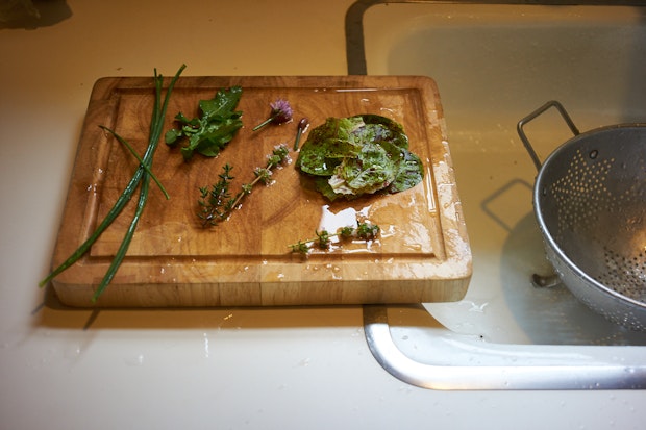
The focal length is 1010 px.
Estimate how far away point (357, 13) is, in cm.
127.1
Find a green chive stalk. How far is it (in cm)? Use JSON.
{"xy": [126, 192], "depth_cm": 100.3}
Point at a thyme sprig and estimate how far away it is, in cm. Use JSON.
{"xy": [340, 233], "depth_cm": 98.7}
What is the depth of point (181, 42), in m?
1.224
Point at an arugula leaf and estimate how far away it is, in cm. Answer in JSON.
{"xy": [208, 125], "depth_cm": 105.9}
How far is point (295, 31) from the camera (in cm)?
125.6
